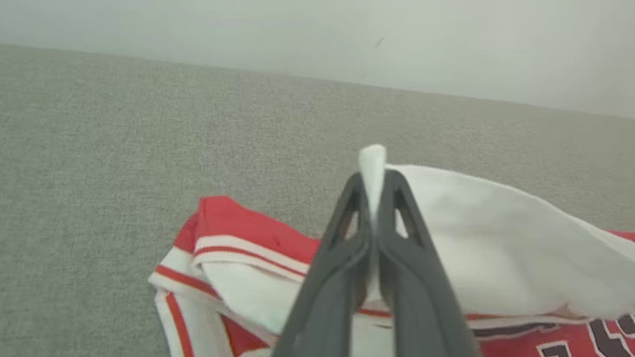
What depth does the camera see the point at [116, 1] at?
Answer:
~0.481m
Depth reading at the point at [441, 139]?
Answer:
~0.358m
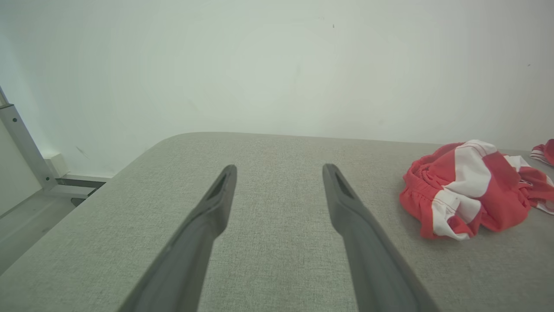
What depth does the camera see the point at [468, 21] at?
Answer:
~0.507m
Depth reading at the point at [394, 264]?
Answer:
~0.063m
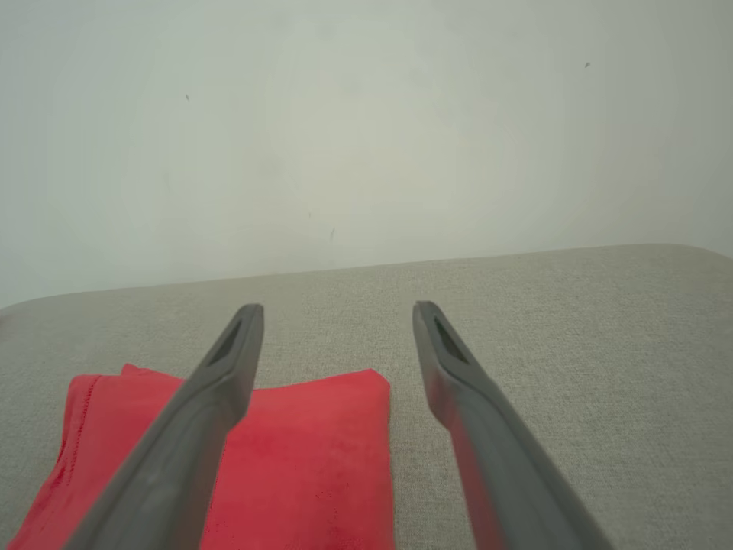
What depth does the camera see the point at [653, 140] at?
Answer:
~0.538m
Depth reading at the point at [605, 480]?
Answer:
~0.196m
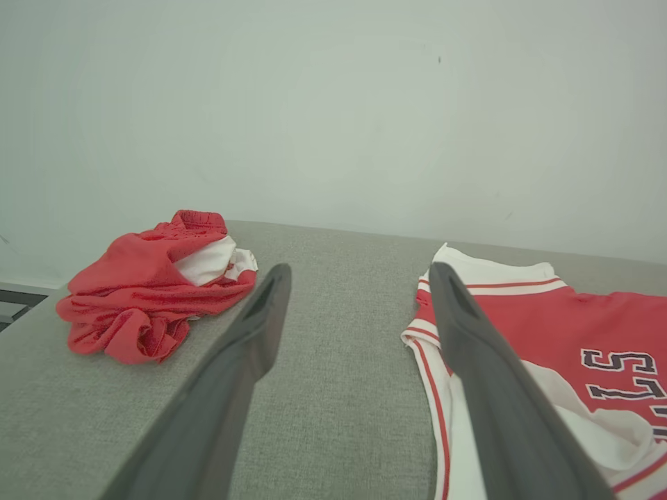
What depth does the camera see the point at [332, 61] at?
Answer:
~0.553m
Depth reading at the point at [445, 153]?
Answer:
~0.591m
